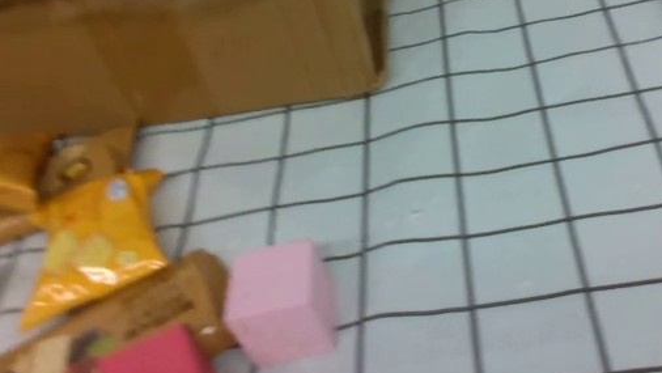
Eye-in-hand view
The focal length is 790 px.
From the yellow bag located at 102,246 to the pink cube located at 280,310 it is 5 inches.
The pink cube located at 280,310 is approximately 2 inches in width.
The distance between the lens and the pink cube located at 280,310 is 13 inches.
